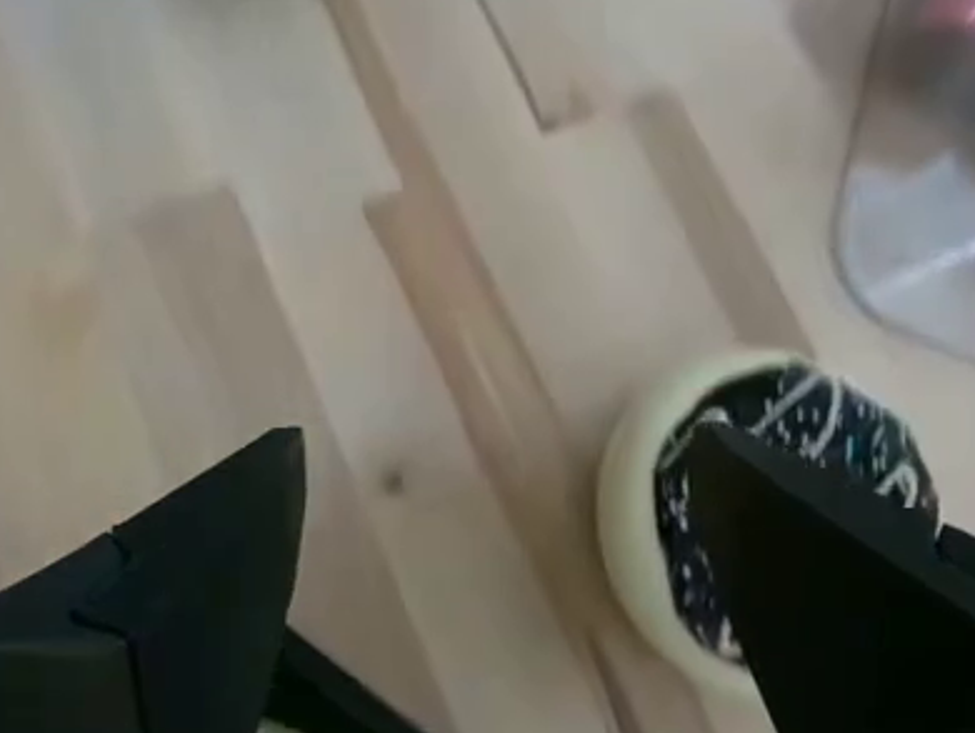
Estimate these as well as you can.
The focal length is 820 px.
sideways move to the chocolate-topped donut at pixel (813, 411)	7.7 cm to the right
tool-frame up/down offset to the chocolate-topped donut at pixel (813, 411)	2.9 cm down
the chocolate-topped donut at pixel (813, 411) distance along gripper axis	7.7 cm
